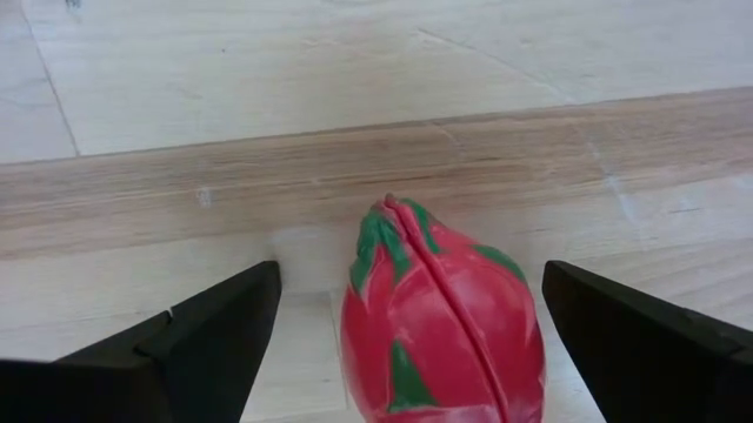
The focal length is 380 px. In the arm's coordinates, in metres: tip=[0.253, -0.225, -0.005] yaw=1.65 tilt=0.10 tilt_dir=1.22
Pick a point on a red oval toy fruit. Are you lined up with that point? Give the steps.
Red oval toy fruit: pixel (442, 346)
Going straight down, the gripper lands at: (414, 281)
Error right in the image ≈ -0.001 m
Error up in the image ≈ 0.009 m (measured parallel to the ground, though from here the point appears below the landing spot)
Image right, in the arm's axes = (cos(yaw), sin(yaw)) = (cos(1.65), sin(1.65)) = (-0.079, 0.997)
Image up, in the arm's axes = (-sin(yaw), cos(yaw)) = (-0.997, -0.079)
Move = error right * image right + error up * image up = -0.001 * (-0.079, 0.997) + 0.009 * (-0.997, -0.079) = (-0.009, -0.002) m
New position = tip + move = (0.253, -0.225) + (-0.009, -0.002) = (0.244, -0.227) m
Length of the move = sqrt((-0.009)^2 + (-0.002)^2) = 0.009 m
Lined up (within 0.02 m)? 0.009 < 0.02, so yes
